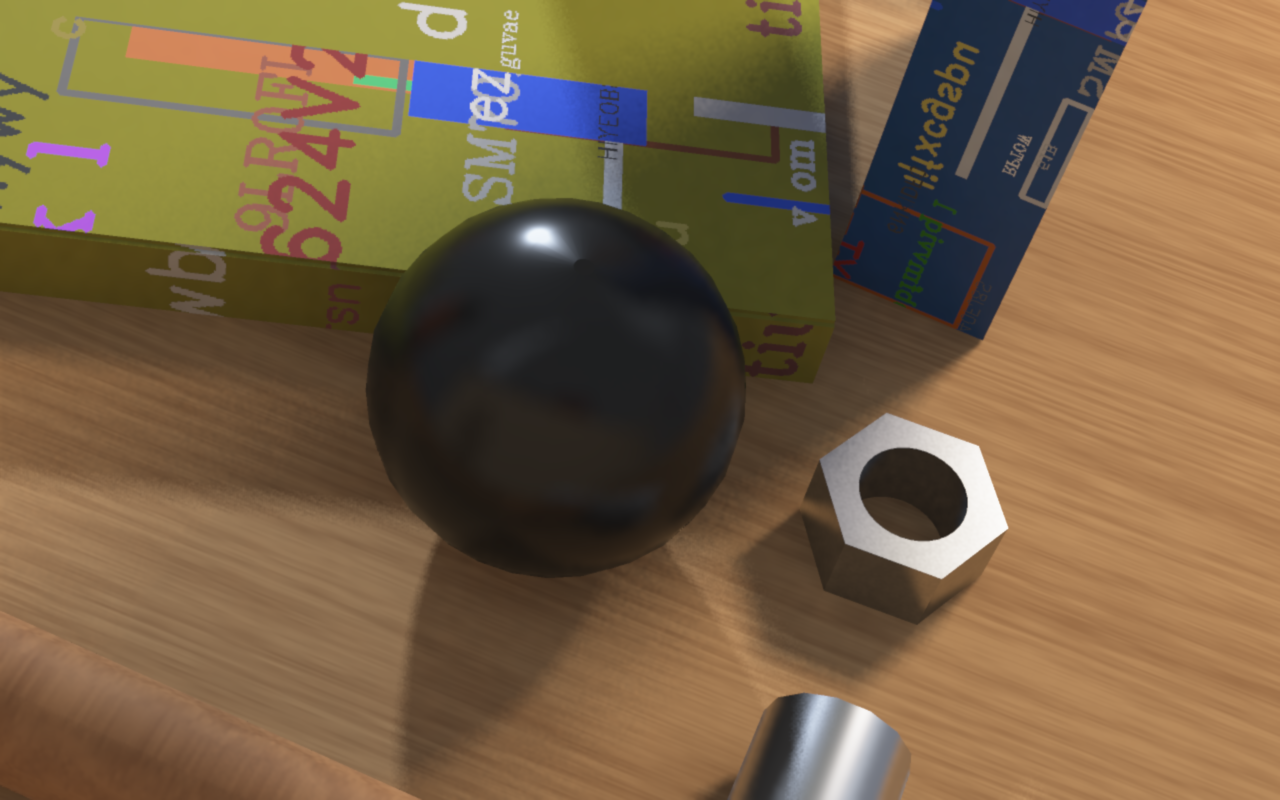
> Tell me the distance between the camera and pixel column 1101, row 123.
480 millimetres or so.
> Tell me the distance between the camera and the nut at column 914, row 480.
401 millimetres or so.
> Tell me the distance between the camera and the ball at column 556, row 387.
334 millimetres or so.
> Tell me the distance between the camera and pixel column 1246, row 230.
467 millimetres or so.
